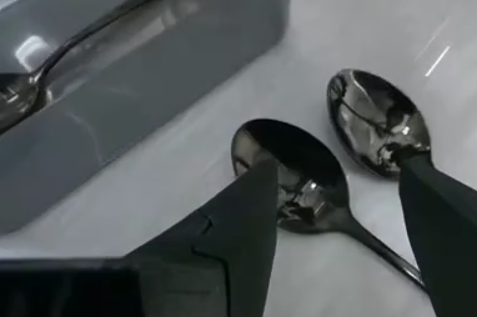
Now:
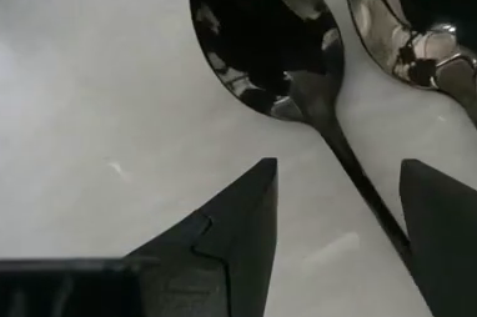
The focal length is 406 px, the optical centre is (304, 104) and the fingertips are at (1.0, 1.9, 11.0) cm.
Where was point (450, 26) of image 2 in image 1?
[407, 129]
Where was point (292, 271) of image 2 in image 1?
out of view
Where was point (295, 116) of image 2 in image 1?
[326, 228]
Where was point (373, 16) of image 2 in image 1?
[356, 135]
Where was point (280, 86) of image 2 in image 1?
[308, 212]
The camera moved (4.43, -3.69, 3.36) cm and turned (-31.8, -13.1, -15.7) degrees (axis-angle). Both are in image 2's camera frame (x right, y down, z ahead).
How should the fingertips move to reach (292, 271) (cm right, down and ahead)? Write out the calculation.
Match in image 1: out of view, so can't triangulate
Depth ≈ 12.2 cm
Right of the camera = (x − centre x) × depth / focal length = (292 − 304) × 12.2 / 406 = -0.4 cm
Down from the camera = (y − centre y) × depth / focal length = (271 − 104) × 12.2 / 406 = 5.0 cm
From the fingertips = (right, down, depth) − fingertips = (-0.4, 5.0, 12.2) − (1.0, 1.9, 11.0) = (-1.4, 3.1, 1.2) cm
Would closing now pinch that exact spot? no
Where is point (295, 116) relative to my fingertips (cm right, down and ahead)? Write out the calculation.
Match in image 1: (326, 228)
Lens distortion: small
Without the rotation = (326, 228) rotated by (31.8, 13.1, 15.7) degrees = (418, 14)
Shift in x = 418 − 295 = 123 px
Pixels from centre = 418 − 304 = 114 px
Depth = (focal length × move right − pixels from centre × move ahead) / shift = (406 × 4.43 − 114 × 3.36) / 123 = (1798.58 − 383.04) / 123 = 1415.54 / 123 = 11.5 cm
Right of the camera = (x − centre x) × depth / focal length = (295 − 304) × 11.5 / 406 = -0.3 cm
Down from the camera = (y − centre y) × depth / focal length = (116 − 104) × 11.5 / 406 = 0.3 cm
From the fingertips = (right, down, depth) − fingertips = (-0.3, 0.3, 11.5) − (1.0, 1.9, 11.0) = (-1.3, -1.6, 0.5) cm
Would closing now pinch that exact spot? maybe
